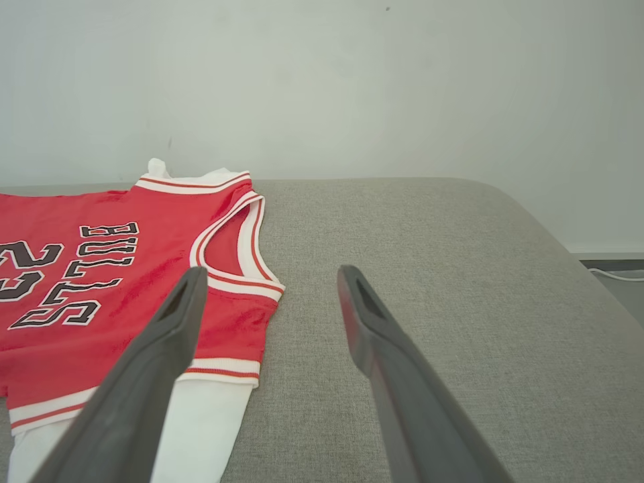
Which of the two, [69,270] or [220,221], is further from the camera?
[220,221]

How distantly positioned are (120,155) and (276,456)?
607 millimetres

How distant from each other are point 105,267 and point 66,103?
43.9 cm

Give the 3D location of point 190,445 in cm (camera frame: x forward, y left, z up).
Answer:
(18.7, 7.8, -12.2)

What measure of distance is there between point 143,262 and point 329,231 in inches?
7.34

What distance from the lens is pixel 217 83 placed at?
532 mm

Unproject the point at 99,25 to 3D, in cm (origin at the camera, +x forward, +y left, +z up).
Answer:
(46.2, 34.5, 33.8)

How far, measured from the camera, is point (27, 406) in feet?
0.602

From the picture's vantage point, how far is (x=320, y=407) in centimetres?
21.4

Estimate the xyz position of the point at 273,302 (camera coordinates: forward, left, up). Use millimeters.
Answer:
(258, 39, -49)

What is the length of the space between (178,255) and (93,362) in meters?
0.117

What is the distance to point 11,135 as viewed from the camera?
54.0 centimetres

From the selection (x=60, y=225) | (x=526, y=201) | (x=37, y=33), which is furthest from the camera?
(x=526, y=201)

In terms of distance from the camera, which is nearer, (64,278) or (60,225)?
(64,278)

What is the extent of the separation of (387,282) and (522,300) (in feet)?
0.379

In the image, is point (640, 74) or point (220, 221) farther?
point (640, 74)

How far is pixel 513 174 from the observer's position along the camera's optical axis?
0.681 meters

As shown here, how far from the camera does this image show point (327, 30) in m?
0.506

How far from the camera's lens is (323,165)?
2.088 feet

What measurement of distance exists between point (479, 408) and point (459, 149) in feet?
1.725

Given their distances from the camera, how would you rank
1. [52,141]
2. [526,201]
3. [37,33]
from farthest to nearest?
[526,201]
[52,141]
[37,33]

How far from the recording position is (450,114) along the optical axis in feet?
1.970

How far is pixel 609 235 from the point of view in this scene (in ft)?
2.616
